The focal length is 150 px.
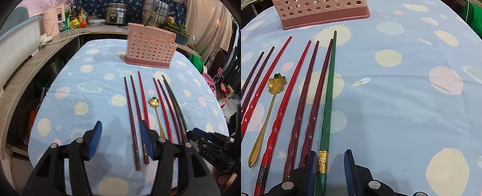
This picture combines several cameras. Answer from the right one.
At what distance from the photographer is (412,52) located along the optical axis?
201mm

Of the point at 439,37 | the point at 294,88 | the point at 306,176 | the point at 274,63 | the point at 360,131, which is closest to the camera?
the point at 306,176

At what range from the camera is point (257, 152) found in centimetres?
12.1

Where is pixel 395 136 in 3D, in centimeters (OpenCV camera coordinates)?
(3.1, 3.3, 13.2)

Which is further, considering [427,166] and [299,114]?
[299,114]

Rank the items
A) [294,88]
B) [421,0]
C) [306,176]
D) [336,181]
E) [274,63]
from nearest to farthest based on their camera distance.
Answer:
[306,176]
[336,181]
[294,88]
[274,63]
[421,0]

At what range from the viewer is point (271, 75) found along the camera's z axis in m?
0.192

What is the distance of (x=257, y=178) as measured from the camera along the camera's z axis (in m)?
0.103

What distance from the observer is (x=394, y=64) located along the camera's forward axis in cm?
18.7

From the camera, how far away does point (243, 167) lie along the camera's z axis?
0.368ft

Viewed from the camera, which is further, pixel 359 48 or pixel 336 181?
pixel 359 48

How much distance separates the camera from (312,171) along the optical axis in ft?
0.277

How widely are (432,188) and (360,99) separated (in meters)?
0.108

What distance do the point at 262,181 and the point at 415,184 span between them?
13.3 centimetres

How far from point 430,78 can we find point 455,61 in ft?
0.229

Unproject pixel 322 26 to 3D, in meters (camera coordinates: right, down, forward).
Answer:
(-0.065, -0.135, 0.262)

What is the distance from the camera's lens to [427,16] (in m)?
0.288

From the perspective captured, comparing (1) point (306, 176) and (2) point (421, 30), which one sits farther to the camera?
(2) point (421, 30)

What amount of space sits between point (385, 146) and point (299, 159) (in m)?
0.076

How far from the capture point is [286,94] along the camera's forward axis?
162mm

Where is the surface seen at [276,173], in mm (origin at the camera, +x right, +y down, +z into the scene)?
(-74, 67, 112)

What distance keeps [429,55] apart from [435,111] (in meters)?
0.092

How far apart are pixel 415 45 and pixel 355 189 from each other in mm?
205
